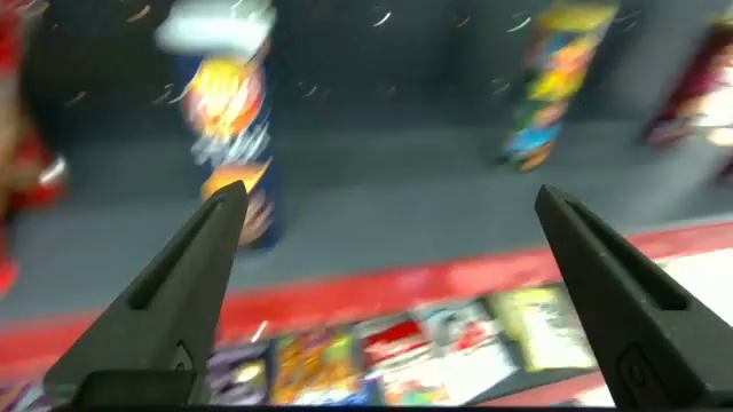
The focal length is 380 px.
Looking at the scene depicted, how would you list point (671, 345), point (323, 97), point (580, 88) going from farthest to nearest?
point (580, 88) > point (323, 97) > point (671, 345)

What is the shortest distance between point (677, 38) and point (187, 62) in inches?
32.18

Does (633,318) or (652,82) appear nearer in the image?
(633,318)

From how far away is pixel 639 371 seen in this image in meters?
0.079

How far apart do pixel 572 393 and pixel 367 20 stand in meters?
0.790

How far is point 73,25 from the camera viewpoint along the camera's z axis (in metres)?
0.426

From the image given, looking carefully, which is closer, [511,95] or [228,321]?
[228,321]

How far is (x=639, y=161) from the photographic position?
607mm

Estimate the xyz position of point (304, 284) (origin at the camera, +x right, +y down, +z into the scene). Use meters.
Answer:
(-0.056, 0.064, 0.336)

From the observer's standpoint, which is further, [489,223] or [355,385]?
[355,385]

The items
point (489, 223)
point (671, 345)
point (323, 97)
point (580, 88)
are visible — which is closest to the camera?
point (671, 345)

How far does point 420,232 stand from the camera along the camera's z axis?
411 mm

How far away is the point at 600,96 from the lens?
0.698 m

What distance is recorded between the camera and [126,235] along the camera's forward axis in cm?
37.2

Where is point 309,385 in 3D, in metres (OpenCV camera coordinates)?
(-0.097, 0.296, 0.644)

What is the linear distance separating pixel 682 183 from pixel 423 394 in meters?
0.535

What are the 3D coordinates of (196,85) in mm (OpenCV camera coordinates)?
(-114, -86, 251)

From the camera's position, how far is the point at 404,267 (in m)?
0.366

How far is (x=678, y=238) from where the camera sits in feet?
1.518

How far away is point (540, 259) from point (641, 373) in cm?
35.1

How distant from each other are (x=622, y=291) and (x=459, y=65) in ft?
1.830

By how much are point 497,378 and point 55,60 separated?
842mm

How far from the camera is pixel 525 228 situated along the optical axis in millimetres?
433
